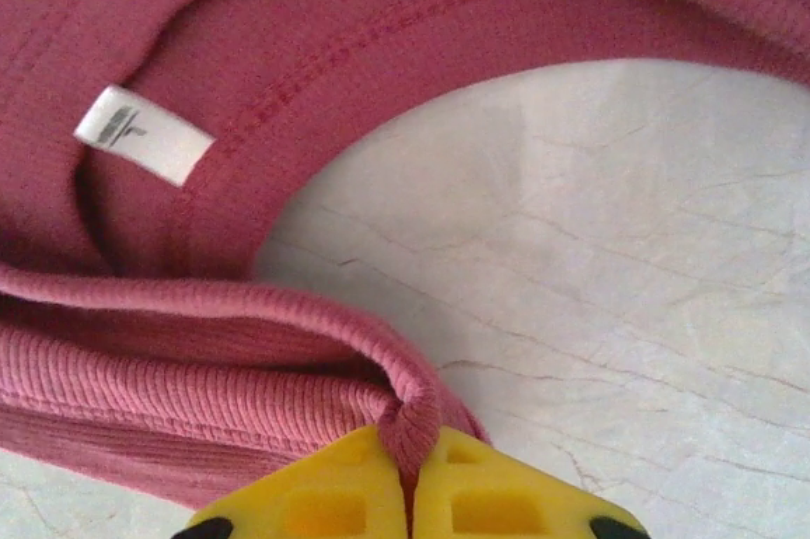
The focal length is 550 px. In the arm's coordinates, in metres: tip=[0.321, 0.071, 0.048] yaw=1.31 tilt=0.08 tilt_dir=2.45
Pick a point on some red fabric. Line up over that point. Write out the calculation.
Red fabric: at (118, 361)
Going straight down, the gripper lands at: (401, 345)
Gap right in the image ≈ -0.054 m
Gap up in the image ≈ 0.010 m (as if seen from straight overhead; perspective puts the point's pixel below the landing spot)
Image right, in the arm's axes = (cos(yaw), sin(yaw)) = (cos(1.31), sin(1.31)) = (0.258, 0.966)
Image up, in the arm's axes = (-sin(yaw), cos(yaw)) = (-0.966, 0.258)
Move = gap right × image right + gap up × image up = -0.054 × (0.258, 0.966) + 0.010 × (-0.966, 0.258) = (-0.024, -0.050) m
Target = tip + move = (0.321, 0.071) + (-0.024, -0.050) = (0.297, 0.021) m
Distance to move = √((-0.024)² + (-0.050)²) = 0.055 m
Lined up already (within 0.02 m)? 0.055 ≥ 0.02, so no
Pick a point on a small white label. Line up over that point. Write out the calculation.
Small white label: at (128, 125)
Going straight down, the gripper lands at: (401, 345)
Gap right in the image ≈ -0.046 m
Gap up in the image ≈ 0.053 m
Image right, in the arm's axes = (cos(yaw), sin(yaw)) = (cos(1.31), sin(1.31)) = (0.258, 0.966)
Image up, in the arm's axes = (-sin(yaw), cos(yaw)) = (-0.966, 0.258)
Move = gap right × image right + gap up × image up = -0.046 × (0.258, 0.966) + 0.053 × (-0.966, 0.258) = (-0.063, -0.031) m
Target = tip + move = (0.321, 0.071) + (-0.063, -0.031) = (0.258, 0.040) m
Distance to move = √((-0.063)² + (-0.031)²) = 0.070 m
Lined up already (within 0.02 m)? 0.070 ≥ 0.02, so no
